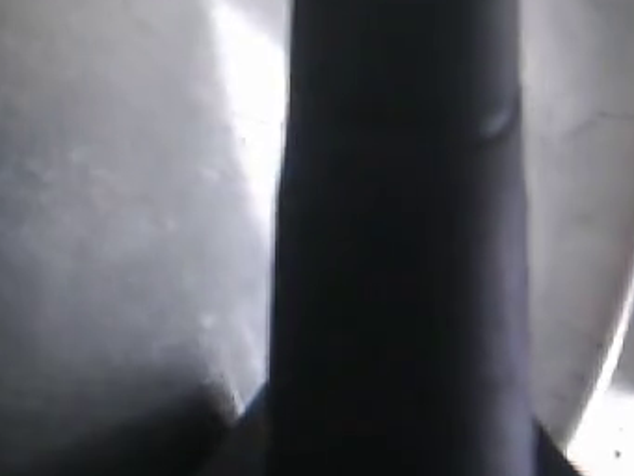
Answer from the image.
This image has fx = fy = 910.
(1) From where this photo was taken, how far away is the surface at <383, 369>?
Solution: 6.2 centimetres
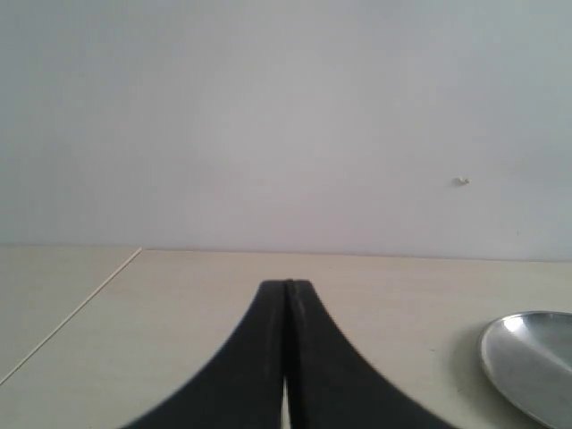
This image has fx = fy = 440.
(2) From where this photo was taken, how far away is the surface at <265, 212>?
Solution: 71.4 centimetres
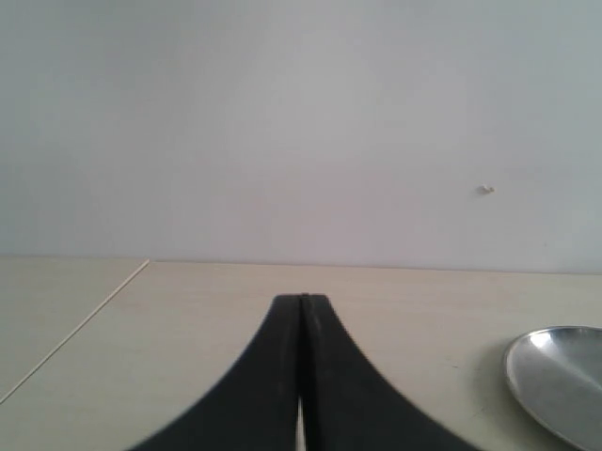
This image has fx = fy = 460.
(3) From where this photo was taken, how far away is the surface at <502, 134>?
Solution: 62.3 centimetres
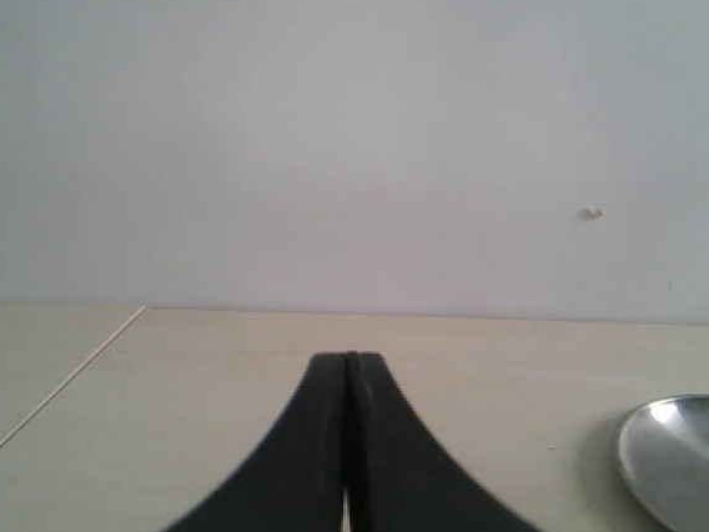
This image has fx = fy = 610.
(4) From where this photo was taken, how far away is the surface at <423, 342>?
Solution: 66.3 centimetres
